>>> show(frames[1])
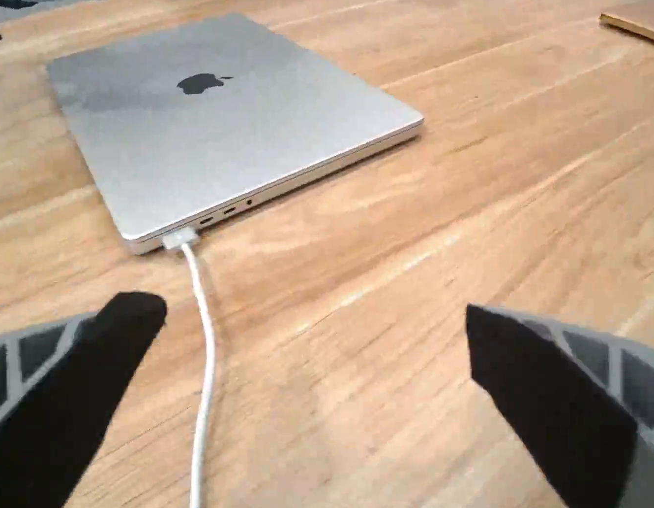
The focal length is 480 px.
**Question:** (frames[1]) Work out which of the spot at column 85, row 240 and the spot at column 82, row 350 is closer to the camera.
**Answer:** spot at column 82, row 350

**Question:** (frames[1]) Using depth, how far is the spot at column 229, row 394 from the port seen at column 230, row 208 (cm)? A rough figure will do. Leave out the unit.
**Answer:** 11

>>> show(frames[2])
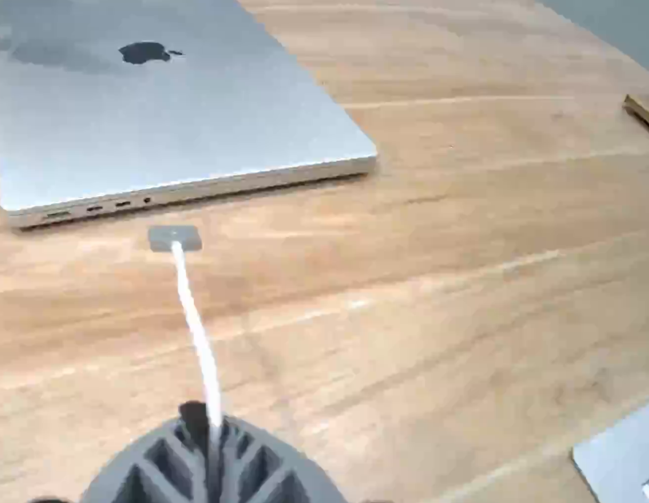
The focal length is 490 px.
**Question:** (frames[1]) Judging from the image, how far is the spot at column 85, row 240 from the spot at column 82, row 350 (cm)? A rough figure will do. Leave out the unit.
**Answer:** 22

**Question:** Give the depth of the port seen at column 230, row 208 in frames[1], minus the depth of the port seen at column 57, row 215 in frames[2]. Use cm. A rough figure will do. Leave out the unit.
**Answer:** 5

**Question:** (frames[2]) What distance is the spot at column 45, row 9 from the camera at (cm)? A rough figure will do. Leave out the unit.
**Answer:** 37

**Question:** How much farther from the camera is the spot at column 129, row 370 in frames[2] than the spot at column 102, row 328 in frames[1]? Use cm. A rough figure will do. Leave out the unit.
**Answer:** 10

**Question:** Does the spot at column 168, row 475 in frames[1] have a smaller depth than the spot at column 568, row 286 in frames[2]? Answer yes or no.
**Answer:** Yes

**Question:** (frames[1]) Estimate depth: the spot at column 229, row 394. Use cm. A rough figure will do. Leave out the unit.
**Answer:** 21

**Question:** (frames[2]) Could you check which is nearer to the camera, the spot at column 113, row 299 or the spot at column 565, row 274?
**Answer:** spot at column 113, row 299

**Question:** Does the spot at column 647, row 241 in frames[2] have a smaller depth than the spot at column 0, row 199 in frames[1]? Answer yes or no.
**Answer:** No

